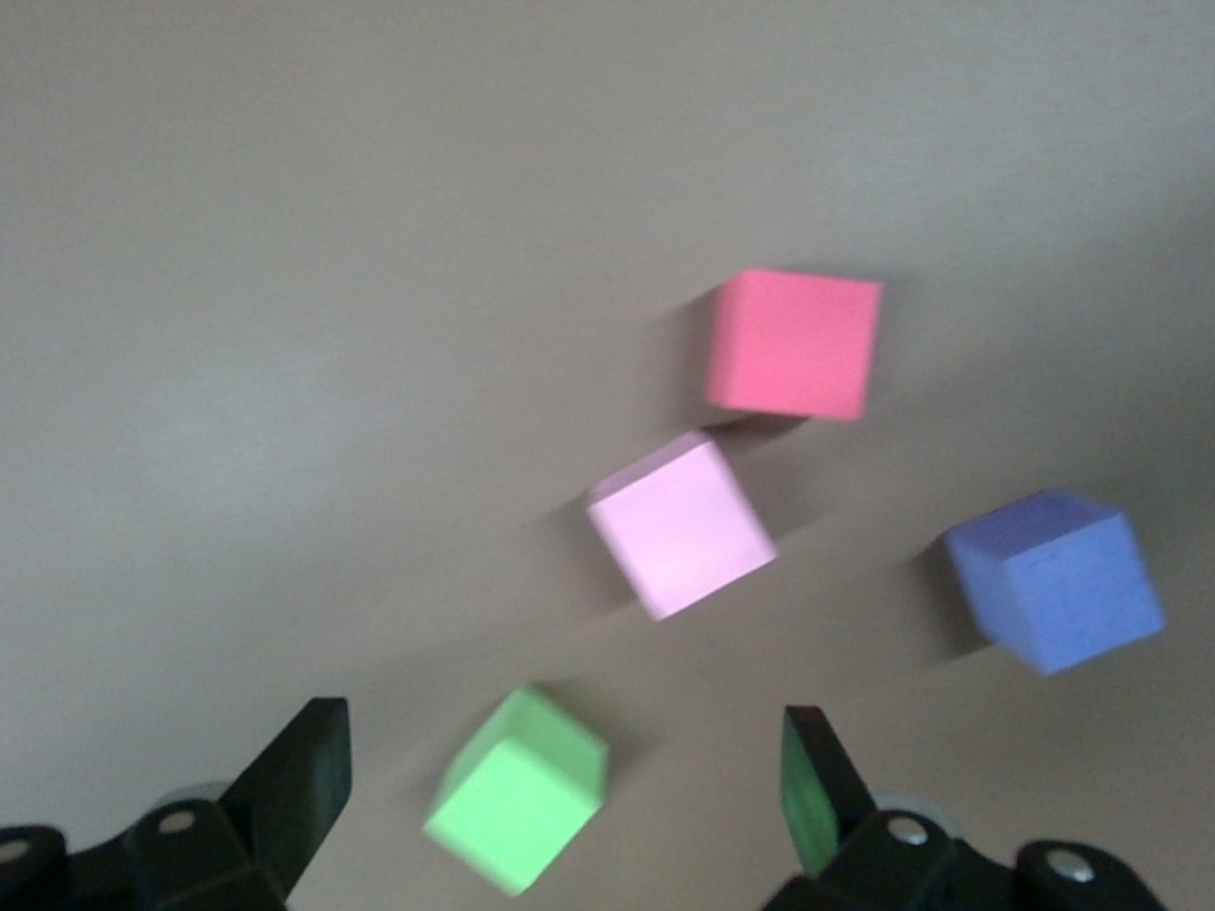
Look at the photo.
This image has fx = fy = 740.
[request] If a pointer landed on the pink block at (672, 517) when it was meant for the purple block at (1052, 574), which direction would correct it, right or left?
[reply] Right.
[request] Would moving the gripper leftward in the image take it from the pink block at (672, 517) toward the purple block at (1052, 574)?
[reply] No.
